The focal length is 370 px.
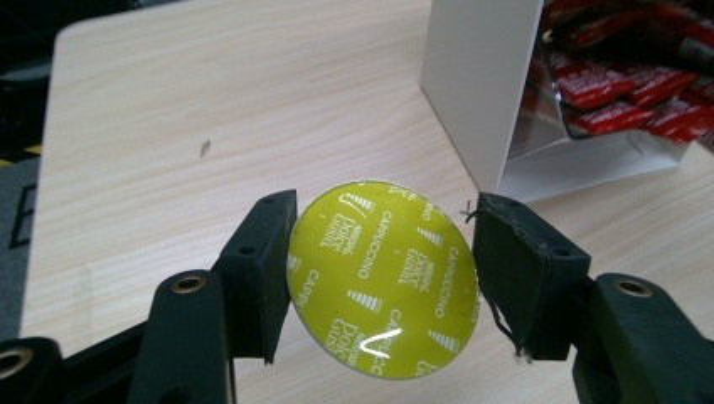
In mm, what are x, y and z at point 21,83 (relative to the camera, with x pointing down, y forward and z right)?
(-395, 1205, -1115)

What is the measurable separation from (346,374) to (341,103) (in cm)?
19.4

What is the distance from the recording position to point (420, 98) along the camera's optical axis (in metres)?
0.286

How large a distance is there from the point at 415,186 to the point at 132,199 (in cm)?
18.5

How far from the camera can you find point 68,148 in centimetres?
26.5

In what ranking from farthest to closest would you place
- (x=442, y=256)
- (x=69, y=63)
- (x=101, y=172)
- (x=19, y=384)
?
(x=69, y=63) > (x=101, y=172) > (x=442, y=256) > (x=19, y=384)

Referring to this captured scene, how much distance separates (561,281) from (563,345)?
15 millimetres

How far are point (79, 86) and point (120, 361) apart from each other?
33.0cm

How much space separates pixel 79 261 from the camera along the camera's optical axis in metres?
0.213

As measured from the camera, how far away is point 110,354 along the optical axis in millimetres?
64

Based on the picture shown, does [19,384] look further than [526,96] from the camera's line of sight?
No

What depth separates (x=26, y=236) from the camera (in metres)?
0.951

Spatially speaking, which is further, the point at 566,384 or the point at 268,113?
the point at 268,113

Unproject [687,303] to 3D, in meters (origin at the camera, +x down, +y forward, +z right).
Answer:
(0.054, 0.192, 0.175)

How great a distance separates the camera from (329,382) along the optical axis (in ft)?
0.574

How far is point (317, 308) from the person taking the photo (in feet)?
0.280

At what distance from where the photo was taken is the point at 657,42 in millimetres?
156

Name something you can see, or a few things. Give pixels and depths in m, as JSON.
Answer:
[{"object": "yellow capsule", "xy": [383, 278], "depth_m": 0.090}]
